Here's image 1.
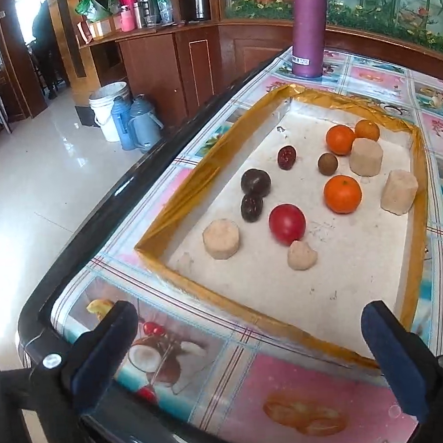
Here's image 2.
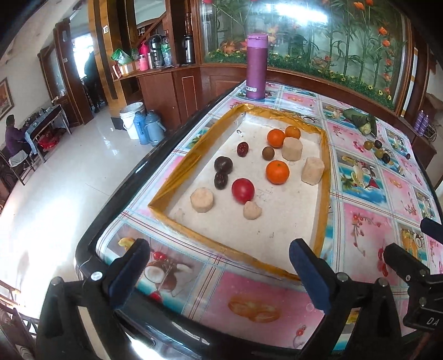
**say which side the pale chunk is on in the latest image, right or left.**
Right

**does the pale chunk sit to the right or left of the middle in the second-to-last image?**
Right

